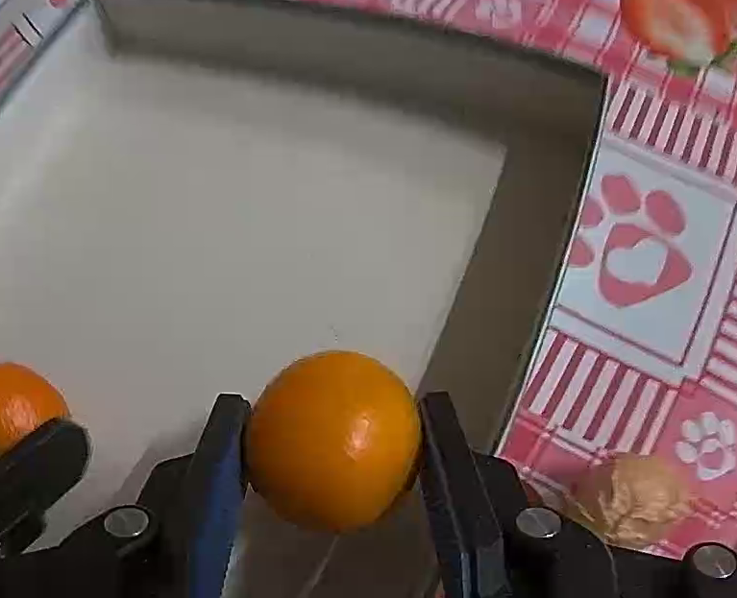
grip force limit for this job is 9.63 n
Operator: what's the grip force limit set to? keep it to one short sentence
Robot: the grip force limit is 9.63 n.
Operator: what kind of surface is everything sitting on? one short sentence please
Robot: it's a pink and white patterned cloth or cover with paw prints and stripes.
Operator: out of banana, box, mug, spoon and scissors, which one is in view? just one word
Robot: box
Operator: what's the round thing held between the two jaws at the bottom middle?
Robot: an orange citrus fruit
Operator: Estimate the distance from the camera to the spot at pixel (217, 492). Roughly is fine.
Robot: ~9 centimeters
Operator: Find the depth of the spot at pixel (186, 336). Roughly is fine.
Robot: ~17 centimeters
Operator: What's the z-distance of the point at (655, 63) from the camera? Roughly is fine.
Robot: ~19 centimeters
